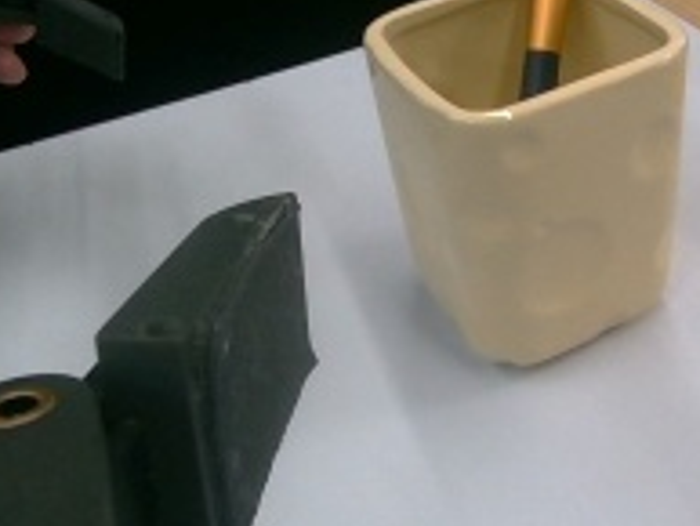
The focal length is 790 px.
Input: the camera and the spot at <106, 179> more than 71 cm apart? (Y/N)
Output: N
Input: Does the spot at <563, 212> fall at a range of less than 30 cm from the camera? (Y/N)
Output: Y
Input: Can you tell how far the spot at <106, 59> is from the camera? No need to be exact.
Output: 33 cm
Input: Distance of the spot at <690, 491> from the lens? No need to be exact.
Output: 23 cm
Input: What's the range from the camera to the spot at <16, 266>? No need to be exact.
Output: 40 cm
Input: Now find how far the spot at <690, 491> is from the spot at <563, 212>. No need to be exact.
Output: 10 cm
